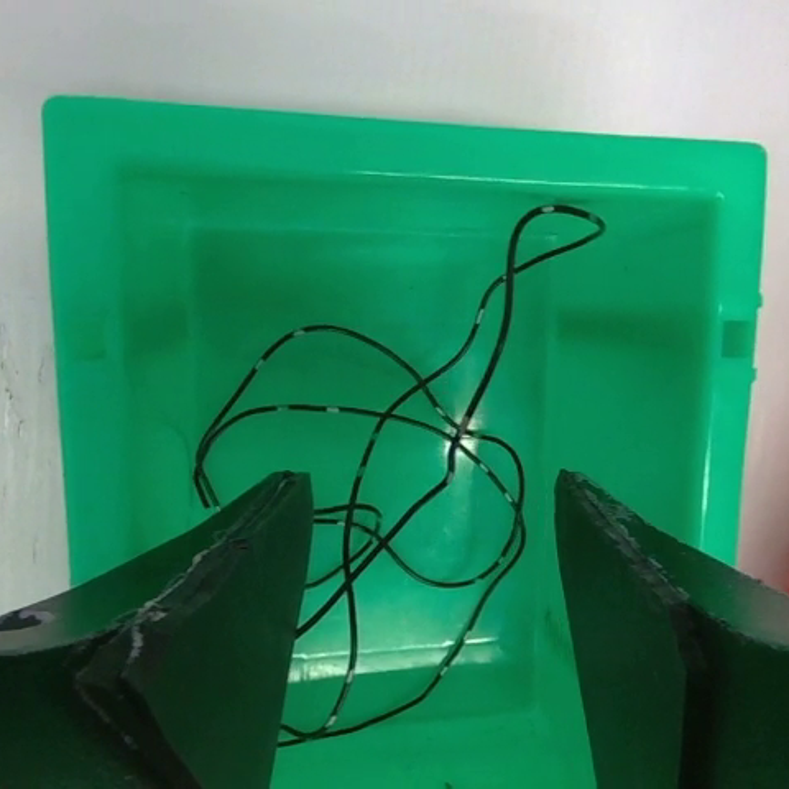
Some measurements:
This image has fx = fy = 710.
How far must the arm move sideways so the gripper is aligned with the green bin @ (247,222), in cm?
Left 5 cm.
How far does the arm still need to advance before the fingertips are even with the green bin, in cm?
7 cm.
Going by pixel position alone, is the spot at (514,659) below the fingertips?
Yes.
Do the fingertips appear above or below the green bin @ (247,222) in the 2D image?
Below.
